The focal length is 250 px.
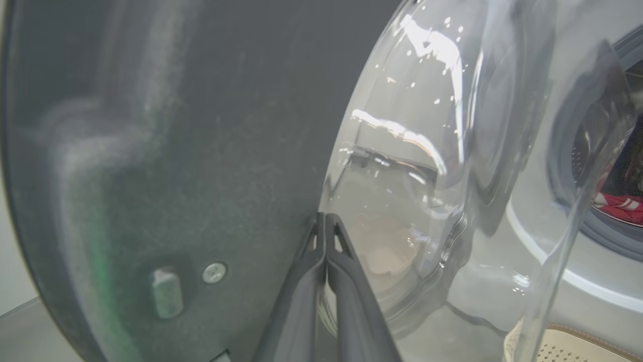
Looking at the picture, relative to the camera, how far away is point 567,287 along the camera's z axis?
0.381 m
